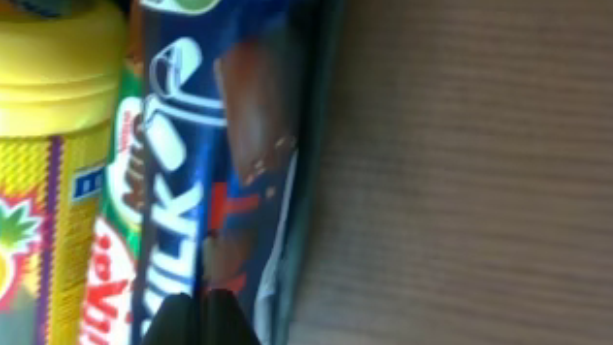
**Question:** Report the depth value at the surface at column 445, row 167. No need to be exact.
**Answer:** 197 millimeters

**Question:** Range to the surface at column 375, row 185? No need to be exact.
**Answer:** 200 millimeters

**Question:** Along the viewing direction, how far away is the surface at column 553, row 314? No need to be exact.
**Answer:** 218 millimeters

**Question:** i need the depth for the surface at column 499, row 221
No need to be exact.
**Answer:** 205 millimeters

